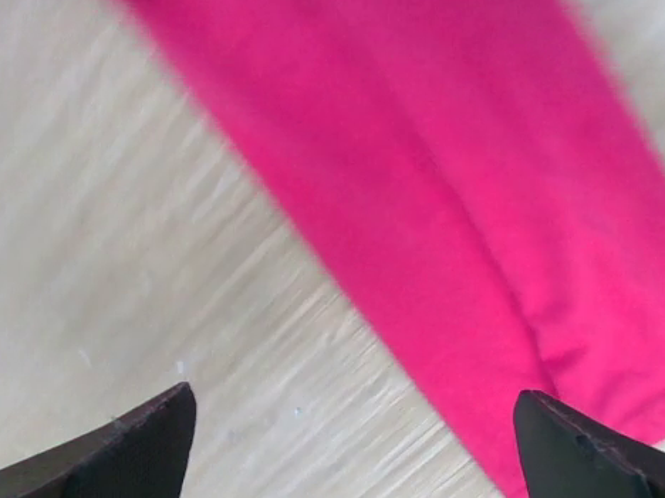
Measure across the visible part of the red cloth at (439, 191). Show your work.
Physical size: about 17.7 cm
Edge pixels: (332, 273), (600, 69)
Apparent size = sqrt((600 - 332)^2 + (273 - 69)^2) = 337 px
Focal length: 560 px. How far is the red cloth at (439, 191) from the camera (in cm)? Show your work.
Depth = focal length * physical size / apparent size = 560 * 17.7 / 337 = 29.4 cm
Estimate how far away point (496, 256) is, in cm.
30.8
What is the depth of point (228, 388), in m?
0.34
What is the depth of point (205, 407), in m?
0.34
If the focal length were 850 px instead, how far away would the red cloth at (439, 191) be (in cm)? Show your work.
Depth = focal length * physical size / apparent size = 850 * 17.7 / 337 = 44.6 cm
